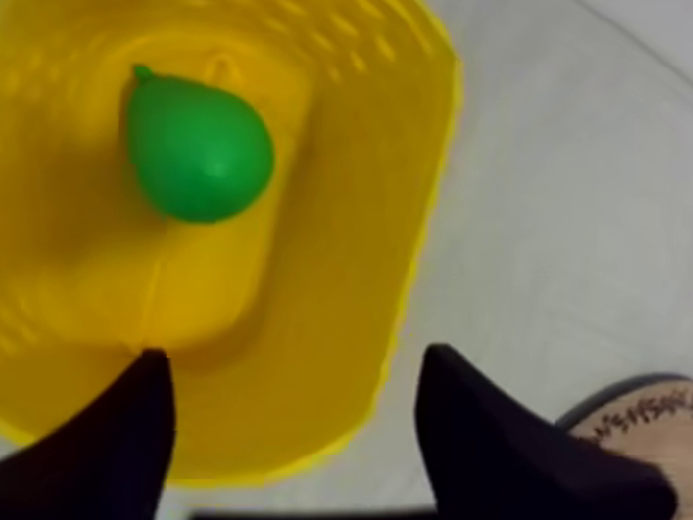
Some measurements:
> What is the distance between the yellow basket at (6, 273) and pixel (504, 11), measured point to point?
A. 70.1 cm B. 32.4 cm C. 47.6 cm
B
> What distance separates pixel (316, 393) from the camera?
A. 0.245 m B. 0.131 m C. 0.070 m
A
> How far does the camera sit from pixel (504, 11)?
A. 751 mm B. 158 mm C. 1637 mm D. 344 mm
D
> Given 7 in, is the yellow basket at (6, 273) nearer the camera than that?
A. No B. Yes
A
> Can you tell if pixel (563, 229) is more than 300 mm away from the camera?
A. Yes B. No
A
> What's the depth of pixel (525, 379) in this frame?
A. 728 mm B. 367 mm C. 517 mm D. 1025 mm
B
